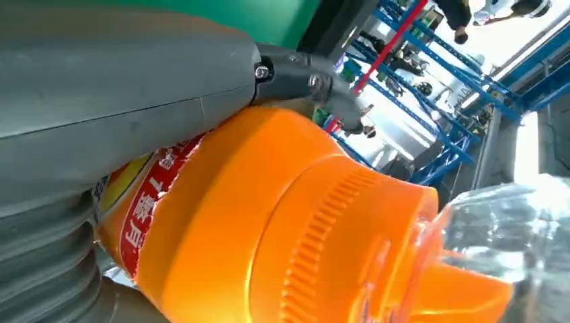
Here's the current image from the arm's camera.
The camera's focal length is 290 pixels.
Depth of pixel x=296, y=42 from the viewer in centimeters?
82.8 cm.
